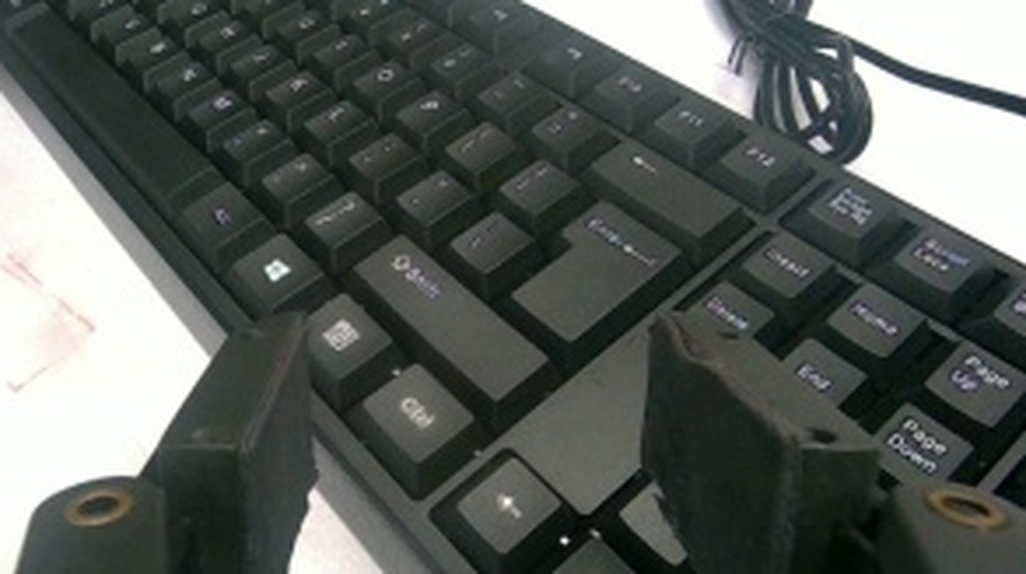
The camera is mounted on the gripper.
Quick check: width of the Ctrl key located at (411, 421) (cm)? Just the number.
2.1
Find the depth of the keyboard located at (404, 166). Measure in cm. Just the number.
17.9
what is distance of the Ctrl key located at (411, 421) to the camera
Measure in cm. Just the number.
14.0
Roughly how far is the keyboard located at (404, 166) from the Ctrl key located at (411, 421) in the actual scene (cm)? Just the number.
6.8
